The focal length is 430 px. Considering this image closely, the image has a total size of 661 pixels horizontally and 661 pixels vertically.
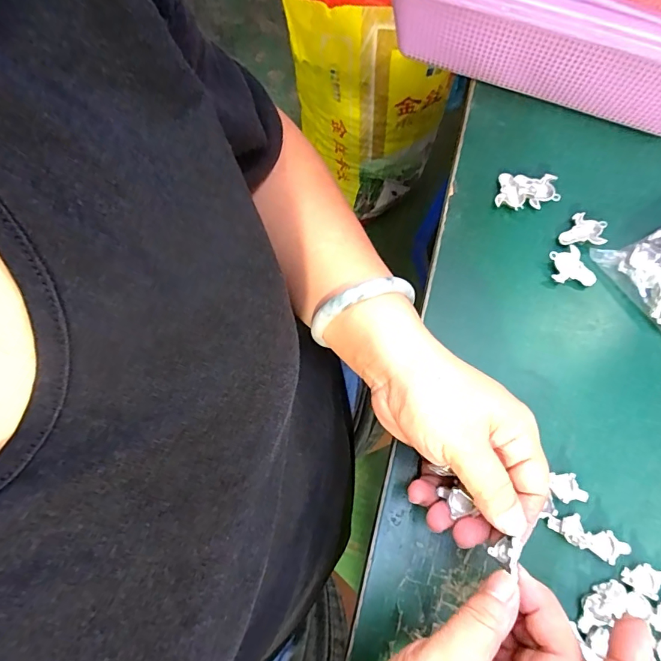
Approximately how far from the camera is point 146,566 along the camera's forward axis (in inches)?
5.72

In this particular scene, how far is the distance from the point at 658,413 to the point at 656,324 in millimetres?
63

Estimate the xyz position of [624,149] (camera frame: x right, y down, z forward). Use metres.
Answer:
(0.243, -0.148, 0.352)

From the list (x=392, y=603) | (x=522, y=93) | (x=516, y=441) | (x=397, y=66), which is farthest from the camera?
(x=397, y=66)

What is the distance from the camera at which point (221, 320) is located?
171 millimetres

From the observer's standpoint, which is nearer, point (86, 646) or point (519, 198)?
point (86, 646)

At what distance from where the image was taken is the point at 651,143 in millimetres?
354

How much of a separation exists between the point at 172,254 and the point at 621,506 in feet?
0.967

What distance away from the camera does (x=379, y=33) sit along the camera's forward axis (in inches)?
28.85

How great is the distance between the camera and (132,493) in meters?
0.144

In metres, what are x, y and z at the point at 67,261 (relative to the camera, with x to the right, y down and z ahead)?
(-0.081, -0.021, 0.139)

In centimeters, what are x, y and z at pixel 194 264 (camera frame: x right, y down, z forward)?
(-5.1, -2.5, 16.7)

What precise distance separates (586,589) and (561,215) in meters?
0.257

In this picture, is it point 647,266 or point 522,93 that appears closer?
point 647,266

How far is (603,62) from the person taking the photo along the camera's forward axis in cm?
30.3

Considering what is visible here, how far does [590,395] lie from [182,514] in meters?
0.266

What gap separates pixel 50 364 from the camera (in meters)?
0.136

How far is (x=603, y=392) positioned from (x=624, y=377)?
0.019m

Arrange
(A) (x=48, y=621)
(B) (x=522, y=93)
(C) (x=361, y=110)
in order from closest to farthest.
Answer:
(A) (x=48, y=621)
(B) (x=522, y=93)
(C) (x=361, y=110)

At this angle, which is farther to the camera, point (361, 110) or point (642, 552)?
point (361, 110)

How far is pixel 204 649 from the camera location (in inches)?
6.40

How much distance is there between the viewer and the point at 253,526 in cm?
19.4

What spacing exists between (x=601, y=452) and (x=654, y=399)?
56 mm
